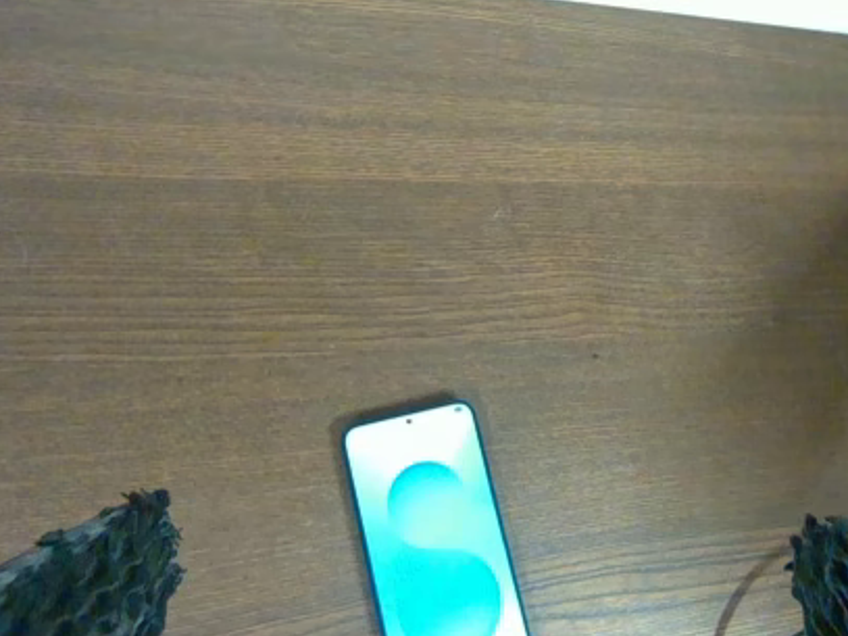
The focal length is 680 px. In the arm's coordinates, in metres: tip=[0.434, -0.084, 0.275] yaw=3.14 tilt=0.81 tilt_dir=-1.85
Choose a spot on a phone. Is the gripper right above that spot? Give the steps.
Phone: at (428, 516)
Where the gripper would land: (340, 531)
Offset right in the picture ≈ 0.045 m
Offset up in the picture ≈ 0.009 m
Picture right, in the arm's axes = (cos(yaw), sin(yaw)) = (cos(3.14), sin(3.14)) = (-1.000, 0.002)
Picture up, in the arm's axes = (-sin(yaw), cos(yaw)) = (-0.002, -1.000)
Move = offset right × picture right + offset up × picture up = 0.045 × (-1.000, 0.002) + 0.009 × (-0.002, -1.000) = (-0.045, -0.009) m
New position = tip + move = (0.434, -0.084) + (-0.045, -0.009) = (0.389, -0.093) m
Length of the move = √((-0.045)² + (-0.009)²) = 0.046 m
Lined up (within 0.02 m)? 0.046 ≥ 0.02, so no
